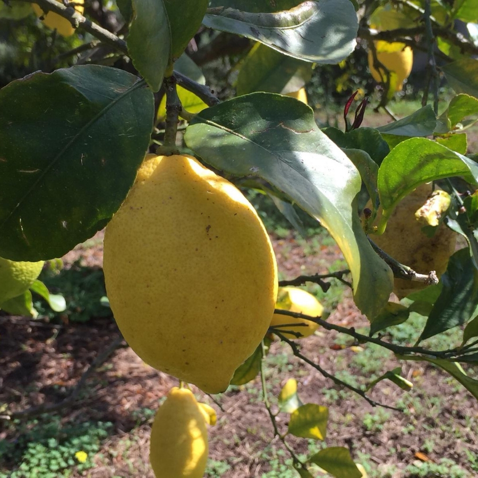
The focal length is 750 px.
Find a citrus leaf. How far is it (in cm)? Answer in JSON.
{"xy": [295, 172], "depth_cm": 29.5}
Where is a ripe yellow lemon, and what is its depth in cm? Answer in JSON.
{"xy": [190, 271], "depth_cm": 30.4}
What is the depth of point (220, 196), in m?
0.314
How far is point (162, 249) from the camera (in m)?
0.306
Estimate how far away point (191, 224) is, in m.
0.308
